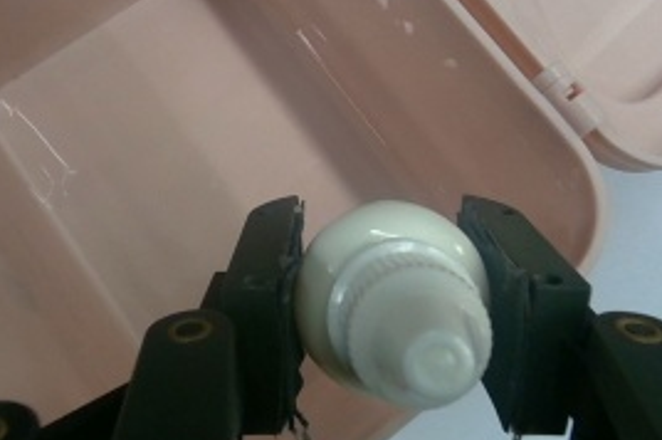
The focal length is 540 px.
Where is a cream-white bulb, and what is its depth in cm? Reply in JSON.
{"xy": [393, 295], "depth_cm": 7.3}
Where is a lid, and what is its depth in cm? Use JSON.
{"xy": [653, 25], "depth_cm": 18.3}
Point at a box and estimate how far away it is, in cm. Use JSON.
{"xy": [122, 100], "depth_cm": 26.1}
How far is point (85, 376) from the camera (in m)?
0.19
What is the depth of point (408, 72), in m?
0.19
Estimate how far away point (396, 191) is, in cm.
25.7
